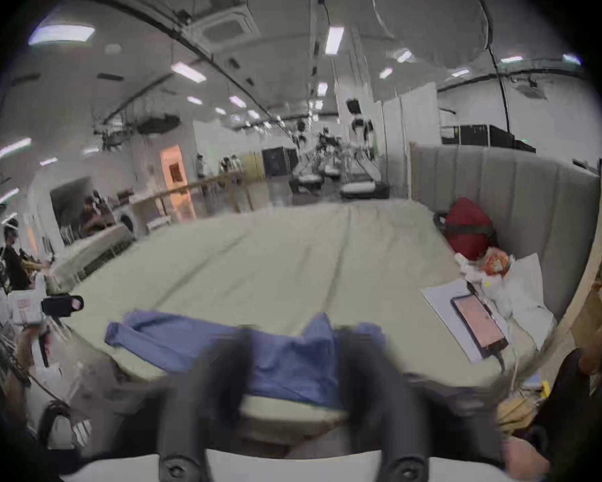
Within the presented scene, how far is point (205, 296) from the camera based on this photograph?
0.46 meters

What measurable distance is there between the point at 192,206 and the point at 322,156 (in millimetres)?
4245

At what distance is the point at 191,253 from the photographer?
75.0cm

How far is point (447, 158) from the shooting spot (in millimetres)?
632

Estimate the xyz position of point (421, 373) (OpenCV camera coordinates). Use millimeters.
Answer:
(196, 210, 215)

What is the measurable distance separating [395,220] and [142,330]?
3.318 feet

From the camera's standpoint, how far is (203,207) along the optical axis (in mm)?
4902

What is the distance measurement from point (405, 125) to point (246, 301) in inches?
139.17

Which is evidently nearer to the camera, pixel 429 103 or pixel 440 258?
pixel 440 258

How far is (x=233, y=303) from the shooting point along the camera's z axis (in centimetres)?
43.3

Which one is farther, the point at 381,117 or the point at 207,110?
the point at 207,110

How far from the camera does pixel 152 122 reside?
4.29m

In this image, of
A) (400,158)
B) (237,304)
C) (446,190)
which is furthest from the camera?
(400,158)

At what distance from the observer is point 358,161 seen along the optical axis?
2430 millimetres

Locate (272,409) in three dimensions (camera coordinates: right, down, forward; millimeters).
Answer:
(-40, 246, 204)

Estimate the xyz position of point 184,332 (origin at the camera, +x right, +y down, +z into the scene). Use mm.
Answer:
(-262, 203, 342)

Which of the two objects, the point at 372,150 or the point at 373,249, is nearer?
the point at 373,249

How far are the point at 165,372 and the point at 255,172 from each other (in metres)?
7.86

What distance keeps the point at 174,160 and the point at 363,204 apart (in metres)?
7.82

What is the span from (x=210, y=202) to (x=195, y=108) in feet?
14.96

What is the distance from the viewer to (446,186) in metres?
0.68

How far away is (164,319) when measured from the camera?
1.241 feet

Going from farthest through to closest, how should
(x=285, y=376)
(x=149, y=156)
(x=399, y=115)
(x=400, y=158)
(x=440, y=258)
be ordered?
(x=149, y=156) > (x=400, y=158) > (x=399, y=115) > (x=440, y=258) > (x=285, y=376)
